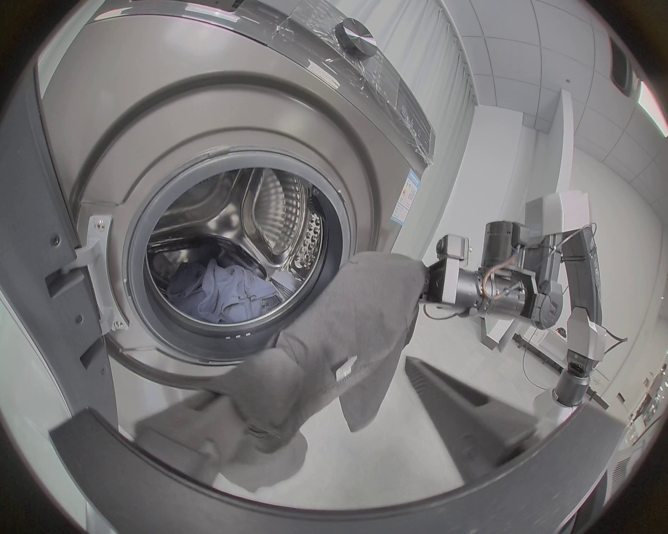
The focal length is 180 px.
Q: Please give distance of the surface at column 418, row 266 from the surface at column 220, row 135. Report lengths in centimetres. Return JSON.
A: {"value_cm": 24.6}
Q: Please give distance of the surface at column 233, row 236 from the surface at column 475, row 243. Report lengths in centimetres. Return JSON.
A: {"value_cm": 248.5}
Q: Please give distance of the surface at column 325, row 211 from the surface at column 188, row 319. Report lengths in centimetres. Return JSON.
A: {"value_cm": 28.8}
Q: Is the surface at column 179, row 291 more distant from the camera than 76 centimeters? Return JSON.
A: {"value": false}
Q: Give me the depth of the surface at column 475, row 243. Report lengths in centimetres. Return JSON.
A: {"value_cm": 187.4}
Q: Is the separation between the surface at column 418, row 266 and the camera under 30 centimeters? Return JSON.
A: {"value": true}
